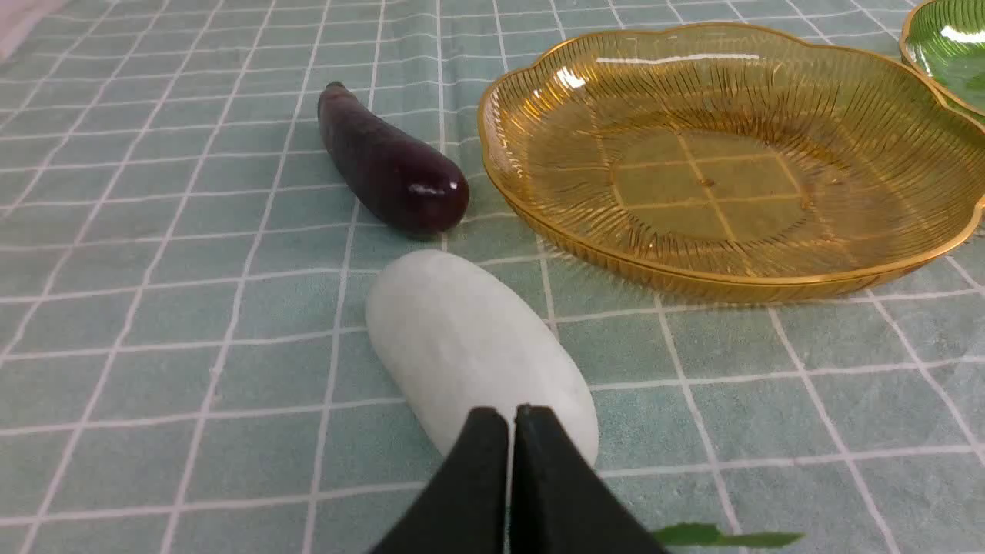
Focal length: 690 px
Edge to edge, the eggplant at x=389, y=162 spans 4.0 centimetres.
